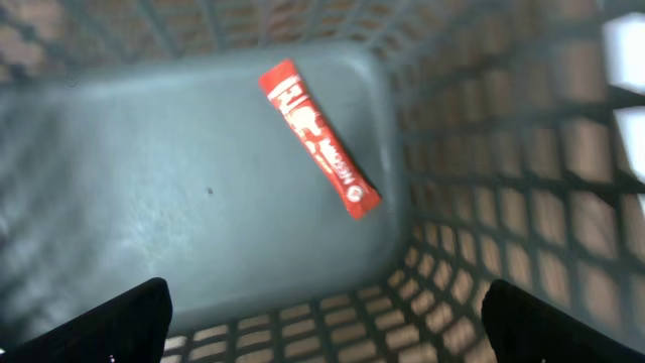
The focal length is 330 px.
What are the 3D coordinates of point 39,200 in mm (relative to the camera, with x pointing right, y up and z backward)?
(-237, -15, -269)

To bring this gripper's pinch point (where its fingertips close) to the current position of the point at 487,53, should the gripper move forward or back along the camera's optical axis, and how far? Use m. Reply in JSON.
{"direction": "forward", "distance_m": 0.099}

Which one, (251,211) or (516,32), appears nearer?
(516,32)

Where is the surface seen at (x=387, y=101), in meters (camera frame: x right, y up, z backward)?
(0.059, 0.075, -0.305)

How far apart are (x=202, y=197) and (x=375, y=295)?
0.179 meters

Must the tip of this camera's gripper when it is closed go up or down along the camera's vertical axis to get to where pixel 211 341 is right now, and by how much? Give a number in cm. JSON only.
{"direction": "down", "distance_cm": 9.5}

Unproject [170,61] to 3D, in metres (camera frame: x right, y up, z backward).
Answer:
(-0.132, 0.104, -0.279)

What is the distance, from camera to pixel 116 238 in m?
0.282

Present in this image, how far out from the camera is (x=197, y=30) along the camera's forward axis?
0.246 meters

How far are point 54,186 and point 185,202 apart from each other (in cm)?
10.5

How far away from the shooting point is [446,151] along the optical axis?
0.806 feet

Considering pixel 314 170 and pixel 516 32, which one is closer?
pixel 516 32

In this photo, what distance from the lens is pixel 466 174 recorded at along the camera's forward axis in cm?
23.1

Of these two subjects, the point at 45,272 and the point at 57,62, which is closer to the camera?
the point at 57,62

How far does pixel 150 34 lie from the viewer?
0.780ft

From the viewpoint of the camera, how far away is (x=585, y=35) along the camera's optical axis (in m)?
0.141

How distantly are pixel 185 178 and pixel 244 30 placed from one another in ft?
0.442

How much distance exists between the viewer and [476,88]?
0.207 meters

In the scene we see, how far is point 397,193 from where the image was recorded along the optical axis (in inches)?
12.63

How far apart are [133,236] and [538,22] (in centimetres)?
32.4

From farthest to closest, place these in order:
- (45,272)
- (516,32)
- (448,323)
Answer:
1. (45,272)
2. (448,323)
3. (516,32)

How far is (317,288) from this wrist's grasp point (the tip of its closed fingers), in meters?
0.224

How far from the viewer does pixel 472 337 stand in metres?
0.212

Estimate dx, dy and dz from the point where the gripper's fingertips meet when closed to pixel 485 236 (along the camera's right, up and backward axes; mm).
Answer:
(111, -3, -127)

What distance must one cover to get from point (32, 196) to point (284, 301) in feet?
0.756

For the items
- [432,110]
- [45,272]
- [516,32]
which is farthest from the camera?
[45,272]
